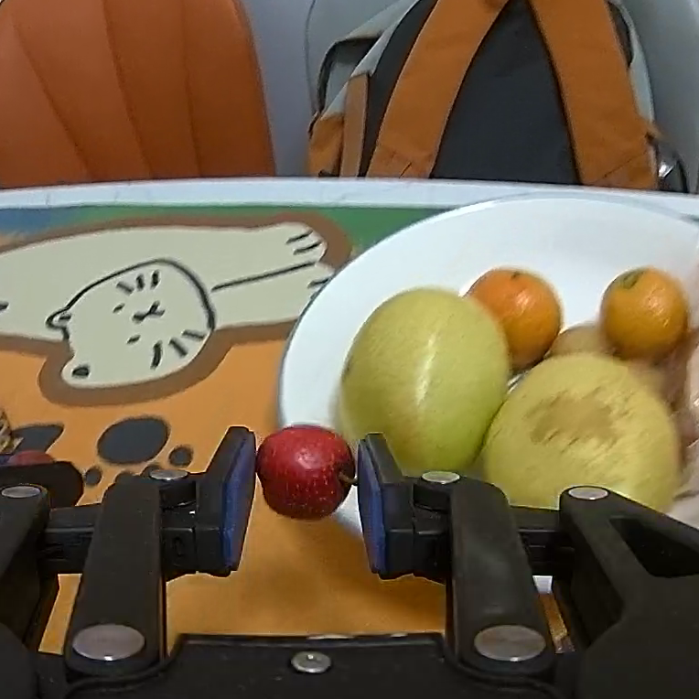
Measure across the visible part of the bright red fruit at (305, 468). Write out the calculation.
Real size ≈ 1.9 cm
Edges: (305, 424), (305, 519)
Size in the image = 519 − 424 = 95 px
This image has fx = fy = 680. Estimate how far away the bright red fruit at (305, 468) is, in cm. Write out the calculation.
Distance = focal length × real size ÷ size in the image = 680 × 1.9 ÷ 95 = 13.6 cm
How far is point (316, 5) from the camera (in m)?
0.77
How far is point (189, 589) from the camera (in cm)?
23.6
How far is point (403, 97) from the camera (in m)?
0.64
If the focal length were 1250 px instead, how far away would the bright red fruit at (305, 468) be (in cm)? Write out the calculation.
Distance = focal length × real size ÷ size in the image = 1250 × 1.9 ÷ 95 = 25.0 cm
